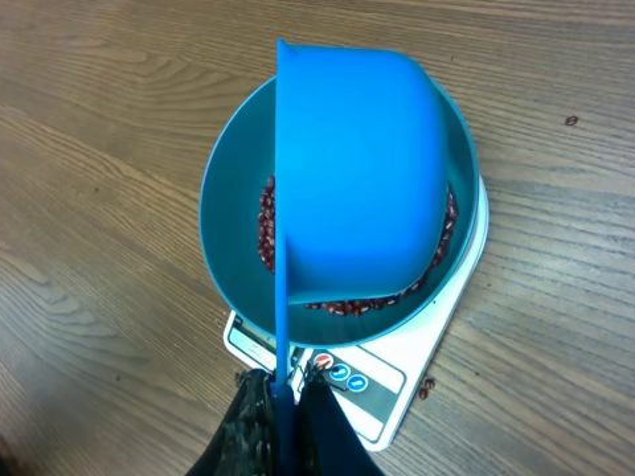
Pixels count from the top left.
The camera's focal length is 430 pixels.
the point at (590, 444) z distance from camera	255 mm
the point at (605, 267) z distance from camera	266 mm
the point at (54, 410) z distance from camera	449 mm
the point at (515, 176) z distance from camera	295 mm
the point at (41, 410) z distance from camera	458 mm
